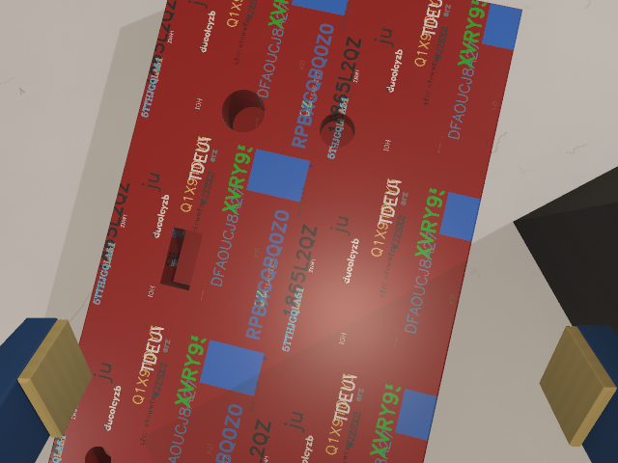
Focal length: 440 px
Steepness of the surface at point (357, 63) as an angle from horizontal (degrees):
0
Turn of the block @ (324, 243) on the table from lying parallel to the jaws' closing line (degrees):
77
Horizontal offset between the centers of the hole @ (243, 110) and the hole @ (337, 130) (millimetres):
26
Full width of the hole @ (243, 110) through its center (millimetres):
12
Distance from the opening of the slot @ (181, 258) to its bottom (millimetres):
10
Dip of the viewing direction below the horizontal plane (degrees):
86
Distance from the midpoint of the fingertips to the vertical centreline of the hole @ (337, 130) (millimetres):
54
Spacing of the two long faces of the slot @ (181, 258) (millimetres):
8
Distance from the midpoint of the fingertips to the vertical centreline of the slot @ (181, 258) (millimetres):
41
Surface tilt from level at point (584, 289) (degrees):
90
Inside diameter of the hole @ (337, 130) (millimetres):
9
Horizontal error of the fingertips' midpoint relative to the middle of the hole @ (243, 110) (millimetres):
63
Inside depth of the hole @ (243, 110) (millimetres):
14
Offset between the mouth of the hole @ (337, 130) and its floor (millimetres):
7
